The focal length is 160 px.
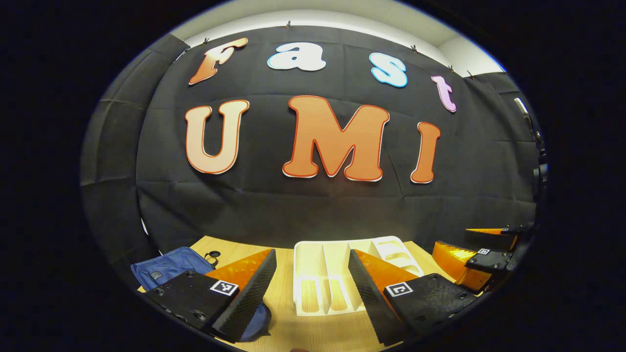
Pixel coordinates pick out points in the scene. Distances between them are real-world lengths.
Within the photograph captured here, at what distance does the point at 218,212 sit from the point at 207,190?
0.121 metres

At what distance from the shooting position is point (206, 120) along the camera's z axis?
0.468 meters

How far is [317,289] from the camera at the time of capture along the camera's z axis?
1.359 ft

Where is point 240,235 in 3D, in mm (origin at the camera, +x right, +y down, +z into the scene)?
(-333, 293, 628)

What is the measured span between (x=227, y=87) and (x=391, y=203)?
0.857m

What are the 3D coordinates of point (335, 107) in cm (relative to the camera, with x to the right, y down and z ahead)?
(7.8, -28.0, 47.9)

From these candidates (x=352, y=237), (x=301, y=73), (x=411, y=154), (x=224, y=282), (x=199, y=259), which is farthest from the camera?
(x=352, y=237)

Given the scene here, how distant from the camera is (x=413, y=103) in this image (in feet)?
1.579

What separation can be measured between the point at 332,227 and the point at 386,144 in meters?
0.426

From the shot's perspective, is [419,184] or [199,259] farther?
[419,184]

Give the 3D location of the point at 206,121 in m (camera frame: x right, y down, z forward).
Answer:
(-0.414, -0.262, 0.470)

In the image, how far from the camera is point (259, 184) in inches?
21.58

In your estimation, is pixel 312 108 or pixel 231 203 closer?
pixel 312 108

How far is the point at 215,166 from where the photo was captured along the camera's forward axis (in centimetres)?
51.7

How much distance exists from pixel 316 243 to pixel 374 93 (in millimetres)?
639

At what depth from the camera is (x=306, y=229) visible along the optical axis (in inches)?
24.31

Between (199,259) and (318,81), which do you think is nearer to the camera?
(199,259)

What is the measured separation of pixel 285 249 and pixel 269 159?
0.468 m

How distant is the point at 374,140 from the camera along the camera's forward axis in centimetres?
50.5

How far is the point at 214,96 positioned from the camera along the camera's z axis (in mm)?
447

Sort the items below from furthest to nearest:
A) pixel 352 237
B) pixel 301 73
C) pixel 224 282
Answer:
pixel 352 237 → pixel 301 73 → pixel 224 282

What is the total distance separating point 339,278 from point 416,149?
0.652m

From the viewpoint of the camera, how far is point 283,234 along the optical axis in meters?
0.624
